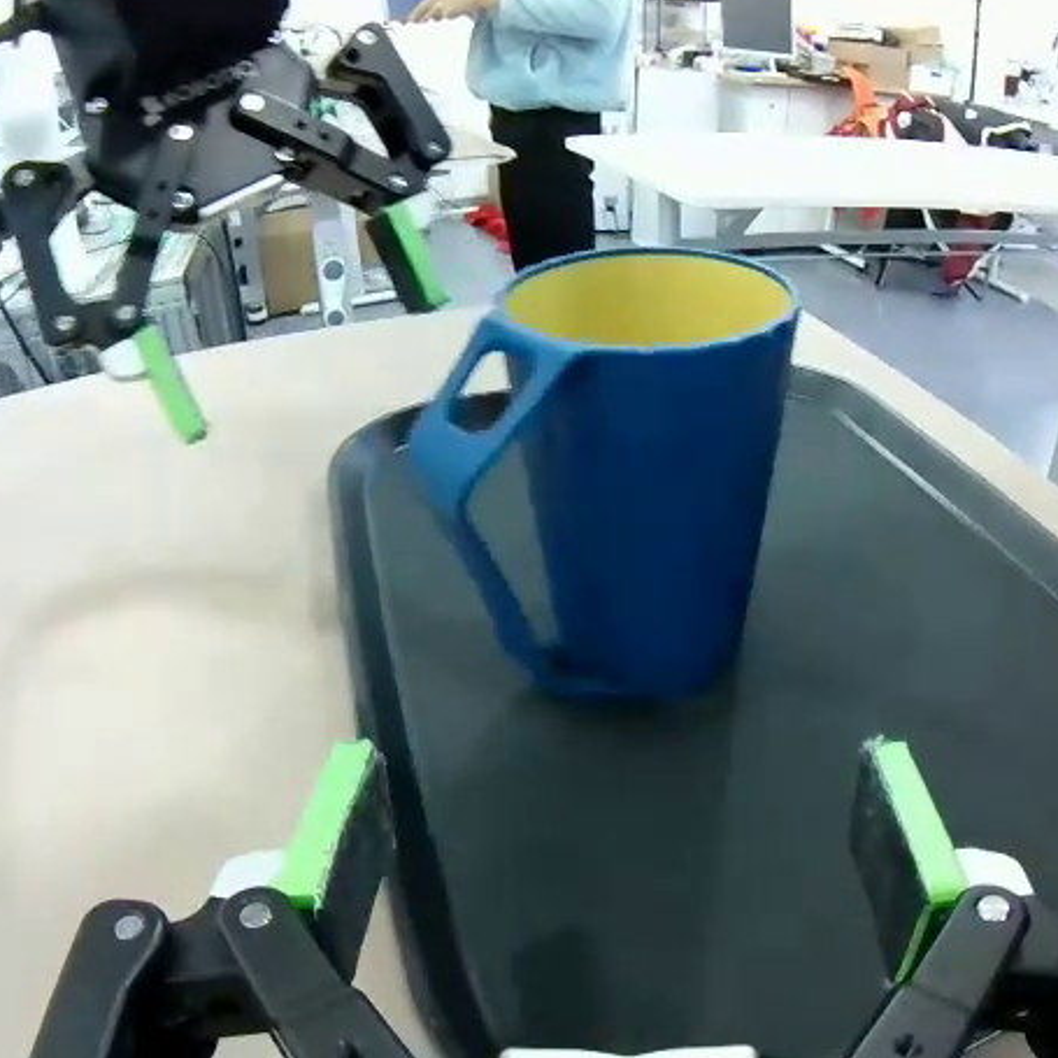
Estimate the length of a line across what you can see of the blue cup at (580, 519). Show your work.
Real size ≈ 13.3 cm
Endpoints: (552, 692), (625, 250)
Apparent size = √((625 − 552)² + (692 − 250)²) = 448 px
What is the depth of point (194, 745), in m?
0.236
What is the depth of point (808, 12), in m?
3.681
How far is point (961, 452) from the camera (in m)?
0.397
